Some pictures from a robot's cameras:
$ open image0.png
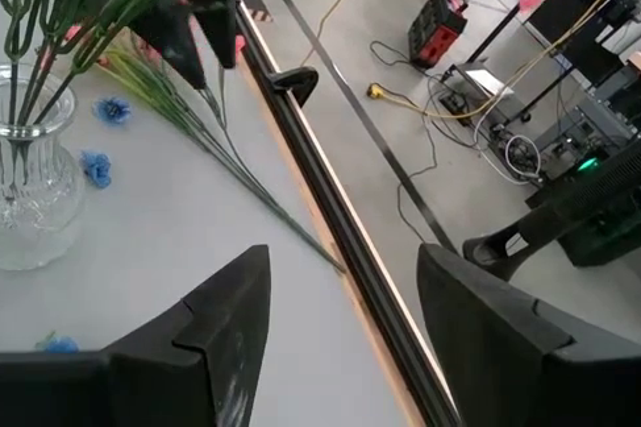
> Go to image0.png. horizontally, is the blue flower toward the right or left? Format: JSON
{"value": "left"}
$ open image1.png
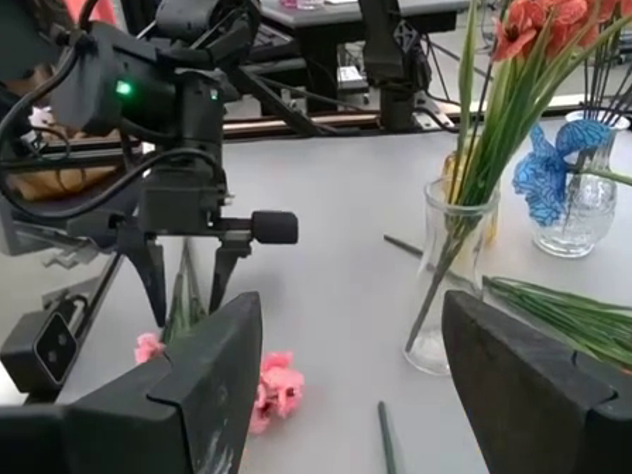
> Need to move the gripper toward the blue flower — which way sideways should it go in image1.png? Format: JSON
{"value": "right"}
